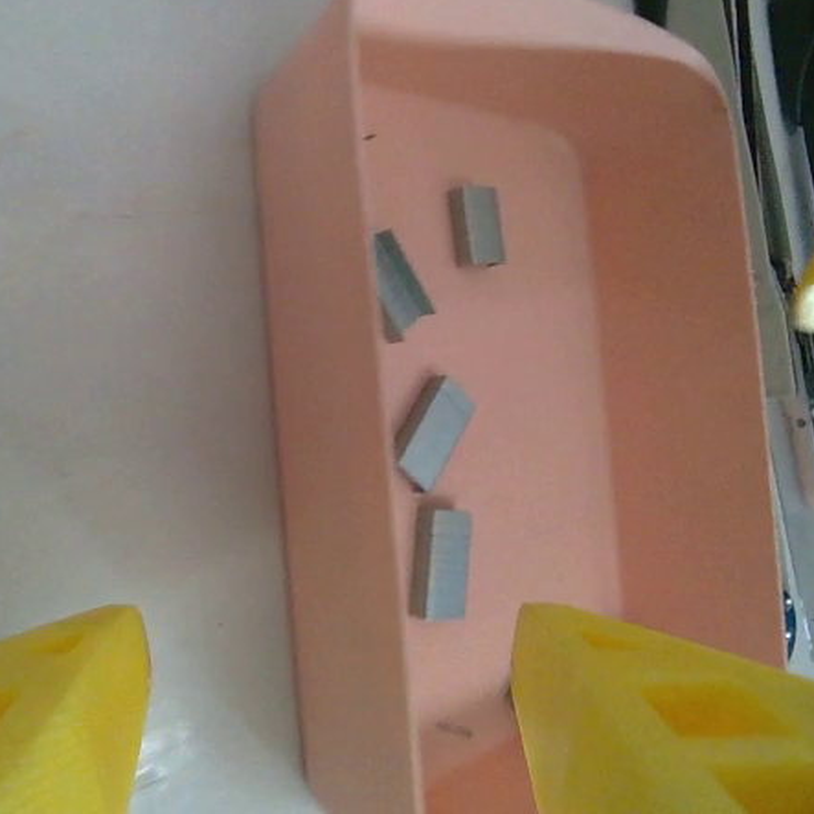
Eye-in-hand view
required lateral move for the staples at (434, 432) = right
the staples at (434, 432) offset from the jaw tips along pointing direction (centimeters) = 7.8
